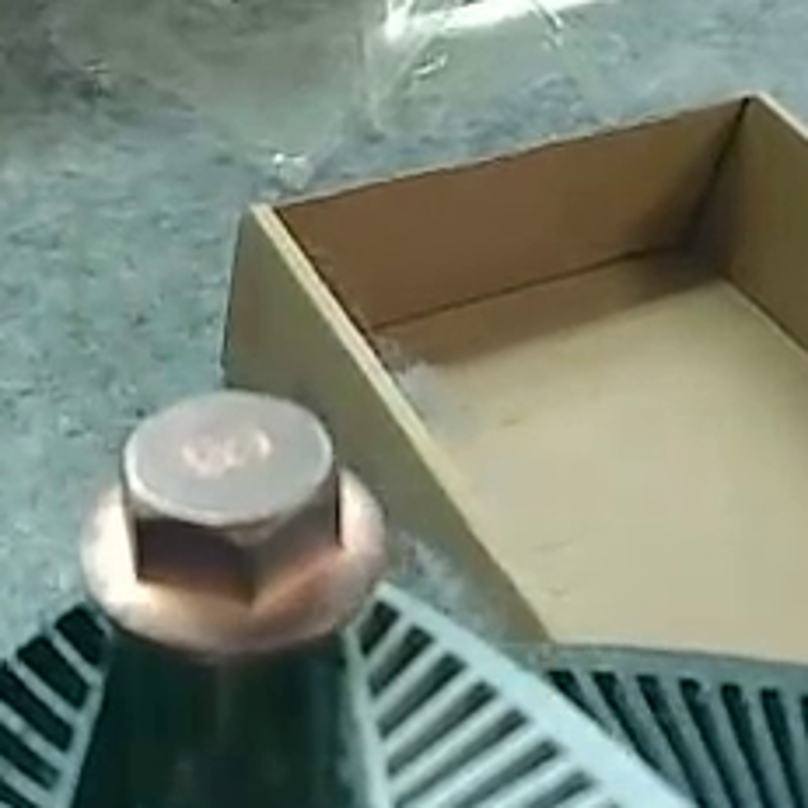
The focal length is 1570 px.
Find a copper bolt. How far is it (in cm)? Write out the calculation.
Position in the image: (232, 543)
Opposite edges: (182, 649), (301, 411)
Apparent size = sqrt((301 - 182)**2 + (649 - 411)**2) = 266 px
Real size ~ 1.8 cm
Distance = focal length * real size / apparent size = 1570 * 1.8 / 266 = 10.6 cm
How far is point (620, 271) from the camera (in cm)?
42.3
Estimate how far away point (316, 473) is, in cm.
10.8
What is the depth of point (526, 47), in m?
0.50
